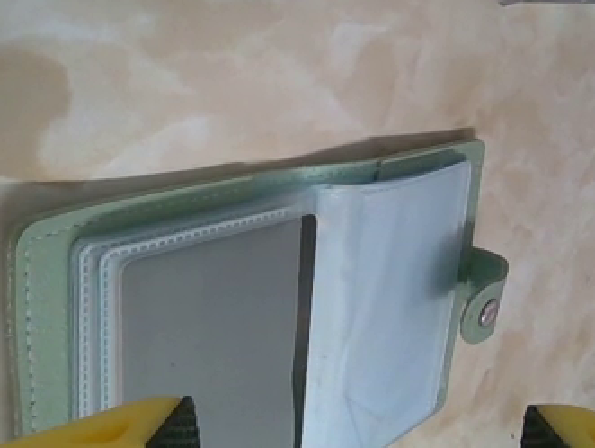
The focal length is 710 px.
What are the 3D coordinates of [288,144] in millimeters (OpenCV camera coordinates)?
(-2, -20, 178)

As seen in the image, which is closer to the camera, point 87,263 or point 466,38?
point 87,263

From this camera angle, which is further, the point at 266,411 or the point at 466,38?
the point at 466,38

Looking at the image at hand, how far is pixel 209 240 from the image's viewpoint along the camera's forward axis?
154 mm

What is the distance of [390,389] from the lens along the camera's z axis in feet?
0.74

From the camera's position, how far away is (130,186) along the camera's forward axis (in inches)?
5.94

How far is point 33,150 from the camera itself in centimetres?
13.4

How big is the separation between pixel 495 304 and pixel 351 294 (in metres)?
0.06

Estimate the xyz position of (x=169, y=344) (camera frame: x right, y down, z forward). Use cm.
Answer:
(-2.6, 2.5, 15.3)

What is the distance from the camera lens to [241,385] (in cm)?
17.2

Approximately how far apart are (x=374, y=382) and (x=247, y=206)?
82 mm

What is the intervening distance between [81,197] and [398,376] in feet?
0.41

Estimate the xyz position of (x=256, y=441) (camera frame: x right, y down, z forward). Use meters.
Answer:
(-0.010, 0.054, 0.182)

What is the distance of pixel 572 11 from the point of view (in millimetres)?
261

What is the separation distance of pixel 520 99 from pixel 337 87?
10.0 centimetres

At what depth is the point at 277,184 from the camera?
0.18m

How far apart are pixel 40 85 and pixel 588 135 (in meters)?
0.25

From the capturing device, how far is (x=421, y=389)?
9.56 inches

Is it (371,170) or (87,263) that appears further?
(371,170)

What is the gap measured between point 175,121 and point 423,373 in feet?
0.43

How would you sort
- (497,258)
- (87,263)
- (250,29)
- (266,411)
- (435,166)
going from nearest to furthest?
(87,263) < (250,29) < (266,411) < (435,166) < (497,258)

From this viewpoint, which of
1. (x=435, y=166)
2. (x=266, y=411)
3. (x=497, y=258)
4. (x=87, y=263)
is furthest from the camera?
(x=497, y=258)

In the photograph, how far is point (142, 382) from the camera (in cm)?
15.1
